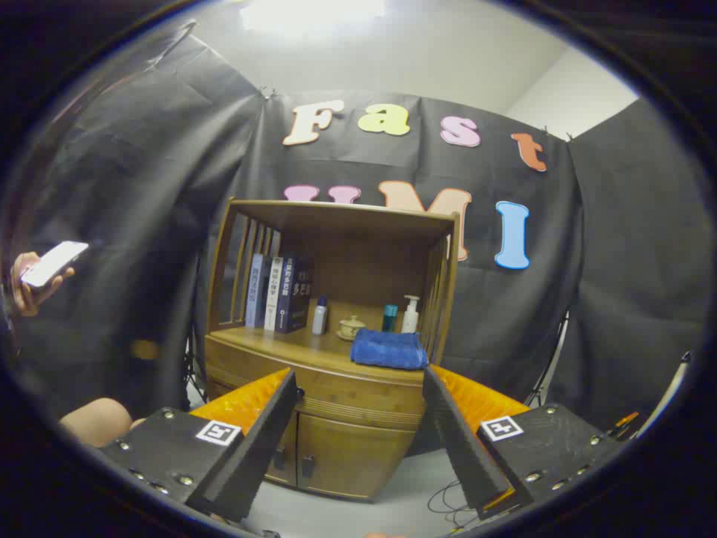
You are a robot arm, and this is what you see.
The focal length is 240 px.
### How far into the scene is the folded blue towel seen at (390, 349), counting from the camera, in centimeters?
~52.1 centimeters

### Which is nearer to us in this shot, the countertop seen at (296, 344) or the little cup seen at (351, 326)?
the countertop

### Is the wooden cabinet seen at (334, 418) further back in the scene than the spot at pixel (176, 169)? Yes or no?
no

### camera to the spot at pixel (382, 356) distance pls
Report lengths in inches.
~19.8 inches

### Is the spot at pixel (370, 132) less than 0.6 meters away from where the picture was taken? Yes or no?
no

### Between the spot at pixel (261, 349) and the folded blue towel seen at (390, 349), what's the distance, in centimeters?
~30.1 centimeters

